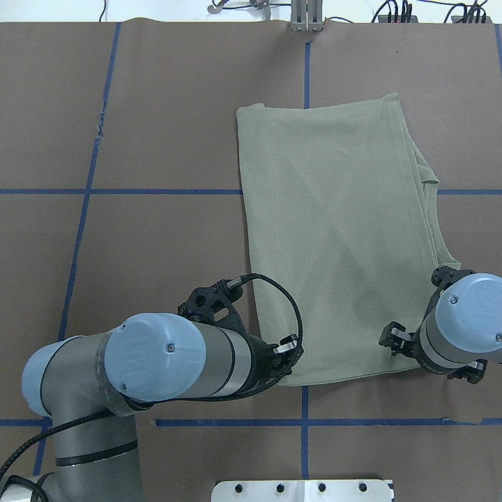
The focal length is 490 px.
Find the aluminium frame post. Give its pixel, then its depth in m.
(306, 15), 0.991 m
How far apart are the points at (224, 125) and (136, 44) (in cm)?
28.2
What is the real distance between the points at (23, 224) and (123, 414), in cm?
55.3
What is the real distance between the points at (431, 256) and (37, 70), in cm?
86.1
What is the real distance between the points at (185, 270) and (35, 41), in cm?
61.9
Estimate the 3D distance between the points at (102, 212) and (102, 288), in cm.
14.9
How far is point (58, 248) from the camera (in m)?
0.854
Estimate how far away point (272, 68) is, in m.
0.994
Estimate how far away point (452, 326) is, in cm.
48.3
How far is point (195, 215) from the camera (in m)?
0.887
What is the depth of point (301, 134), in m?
0.937
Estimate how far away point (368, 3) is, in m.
1.203
